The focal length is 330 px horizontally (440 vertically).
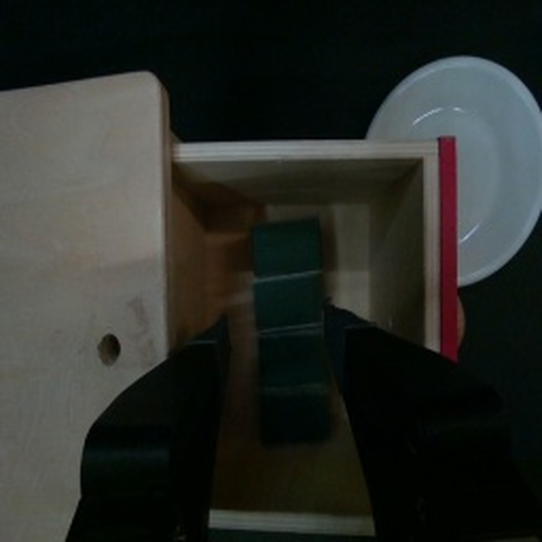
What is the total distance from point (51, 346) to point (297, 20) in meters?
0.209

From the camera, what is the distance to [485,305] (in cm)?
20.6

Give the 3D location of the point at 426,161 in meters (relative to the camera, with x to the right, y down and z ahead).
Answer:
(0.059, -0.032, 0.126)

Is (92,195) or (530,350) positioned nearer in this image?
(92,195)

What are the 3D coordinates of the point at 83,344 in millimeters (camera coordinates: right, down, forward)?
(-70, 20, 123)

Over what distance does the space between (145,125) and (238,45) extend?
5.62 inches

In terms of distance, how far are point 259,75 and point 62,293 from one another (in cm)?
16.9

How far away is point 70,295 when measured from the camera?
12.3cm

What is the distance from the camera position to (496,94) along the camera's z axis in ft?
0.646

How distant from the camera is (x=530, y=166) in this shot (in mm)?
191

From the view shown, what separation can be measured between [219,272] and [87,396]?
112 mm

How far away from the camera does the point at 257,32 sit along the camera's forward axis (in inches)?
9.12

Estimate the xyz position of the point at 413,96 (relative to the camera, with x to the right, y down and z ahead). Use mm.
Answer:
(89, -84, 207)

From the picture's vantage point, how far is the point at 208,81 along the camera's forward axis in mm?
236

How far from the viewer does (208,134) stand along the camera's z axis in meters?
0.236

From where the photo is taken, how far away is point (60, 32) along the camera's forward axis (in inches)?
9.95

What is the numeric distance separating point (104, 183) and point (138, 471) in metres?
0.083

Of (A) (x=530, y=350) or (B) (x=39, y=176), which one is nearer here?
(B) (x=39, y=176)

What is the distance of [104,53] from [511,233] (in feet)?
0.960

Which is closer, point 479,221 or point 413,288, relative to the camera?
point 413,288

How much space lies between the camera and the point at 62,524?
0.413 feet
